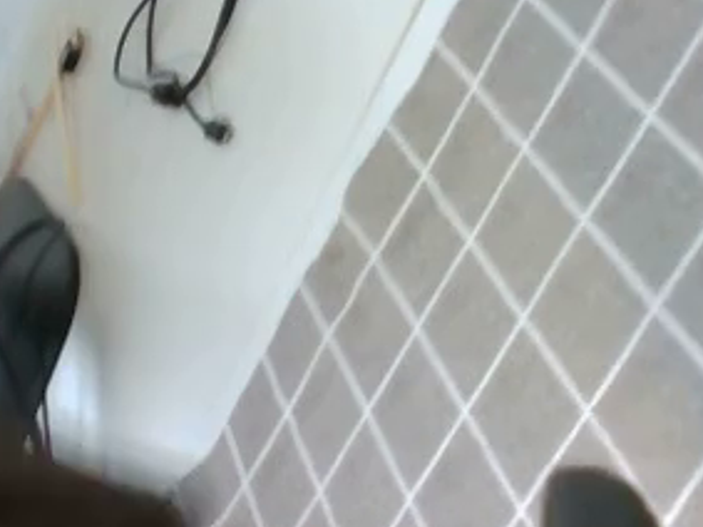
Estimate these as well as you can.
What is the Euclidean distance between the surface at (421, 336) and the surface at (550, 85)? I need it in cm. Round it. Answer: 10 centimetres.
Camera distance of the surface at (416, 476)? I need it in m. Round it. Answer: 0.53 metres.
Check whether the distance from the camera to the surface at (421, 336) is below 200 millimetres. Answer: No.
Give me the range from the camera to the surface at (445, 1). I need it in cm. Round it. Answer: 60 centimetres.
